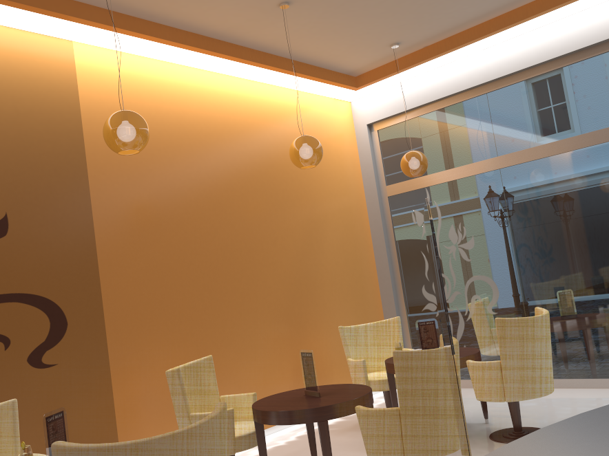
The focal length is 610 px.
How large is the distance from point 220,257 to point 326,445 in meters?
2.64

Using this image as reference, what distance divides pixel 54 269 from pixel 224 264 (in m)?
1.78

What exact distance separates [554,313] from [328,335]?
250 centimetres

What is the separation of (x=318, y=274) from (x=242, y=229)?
1.26 meters

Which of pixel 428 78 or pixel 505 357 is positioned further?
pixel 428 78

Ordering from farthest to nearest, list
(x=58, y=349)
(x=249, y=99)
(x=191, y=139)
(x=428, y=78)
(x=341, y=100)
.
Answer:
(x=341, y=100)
(x=428, y=78)
(x=249, y=99)
(x=191, y=139)
(x=58, y=349)

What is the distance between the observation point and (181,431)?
232cm

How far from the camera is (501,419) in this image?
18.6 feet

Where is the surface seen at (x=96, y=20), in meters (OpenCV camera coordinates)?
(-1.71, -1.70, 5.01)

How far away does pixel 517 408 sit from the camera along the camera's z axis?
507 cm

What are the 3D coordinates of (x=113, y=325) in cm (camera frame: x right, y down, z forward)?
(-162, 83, 512)

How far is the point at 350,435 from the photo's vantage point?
19.2ft

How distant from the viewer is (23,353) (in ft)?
14.9

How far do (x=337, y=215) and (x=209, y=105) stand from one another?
2.22 meters

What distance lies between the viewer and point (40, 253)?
4765 millimetres

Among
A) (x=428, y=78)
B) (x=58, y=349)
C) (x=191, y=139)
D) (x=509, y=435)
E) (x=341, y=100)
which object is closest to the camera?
(x=58, y=349)

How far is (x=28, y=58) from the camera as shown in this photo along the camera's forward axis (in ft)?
16.3

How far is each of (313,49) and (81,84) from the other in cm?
252

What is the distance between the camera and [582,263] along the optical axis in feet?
21.3

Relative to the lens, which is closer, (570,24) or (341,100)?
(570,24)

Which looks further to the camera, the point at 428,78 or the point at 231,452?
the point at 428,78

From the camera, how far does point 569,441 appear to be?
1.15 meters

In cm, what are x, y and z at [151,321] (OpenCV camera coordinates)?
(-137, 83, 540)
